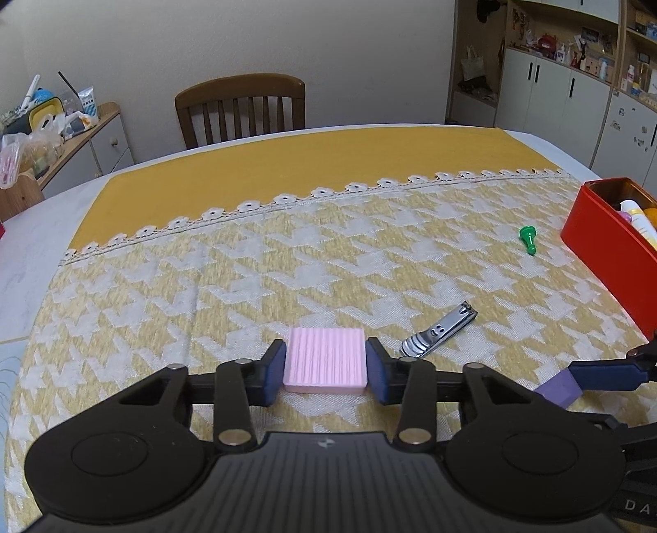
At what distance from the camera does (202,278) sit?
215mm

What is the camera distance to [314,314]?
0.19 meters

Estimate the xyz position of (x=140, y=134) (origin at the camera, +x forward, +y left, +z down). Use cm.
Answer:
(87.0, 65.8, -49.5)

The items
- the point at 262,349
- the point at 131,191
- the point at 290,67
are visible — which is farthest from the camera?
the point at 290,67

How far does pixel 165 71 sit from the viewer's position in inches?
29.76

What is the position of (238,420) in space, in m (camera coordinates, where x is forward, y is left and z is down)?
(0.066, 0.021, 0.036)

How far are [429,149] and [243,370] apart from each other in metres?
0.38

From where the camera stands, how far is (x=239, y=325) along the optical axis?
0.19 meters

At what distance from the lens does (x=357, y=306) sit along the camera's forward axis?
194 millimetres

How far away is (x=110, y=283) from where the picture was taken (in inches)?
8.39

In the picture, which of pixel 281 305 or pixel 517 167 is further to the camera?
pixel 517 167

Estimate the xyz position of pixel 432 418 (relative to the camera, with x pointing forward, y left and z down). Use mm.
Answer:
(65, -26, 35)

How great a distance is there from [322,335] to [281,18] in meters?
1.07

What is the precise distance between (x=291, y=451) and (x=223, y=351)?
0.13 m

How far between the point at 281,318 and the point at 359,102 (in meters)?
1.11

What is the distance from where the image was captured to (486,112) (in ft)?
7.18

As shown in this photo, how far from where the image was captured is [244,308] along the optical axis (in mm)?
195

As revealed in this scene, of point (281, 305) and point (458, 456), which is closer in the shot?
point (458, 456)

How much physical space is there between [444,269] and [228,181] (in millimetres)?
243

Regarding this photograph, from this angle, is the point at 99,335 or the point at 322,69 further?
the point at 322,69

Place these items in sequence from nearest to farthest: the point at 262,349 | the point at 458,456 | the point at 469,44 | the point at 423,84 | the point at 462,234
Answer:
the point at 458,456
the point at 262,349
the point at 462,234
the point at 423,84
the point at 469,44

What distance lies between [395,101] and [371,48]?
0.825ft

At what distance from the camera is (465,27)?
1.97m
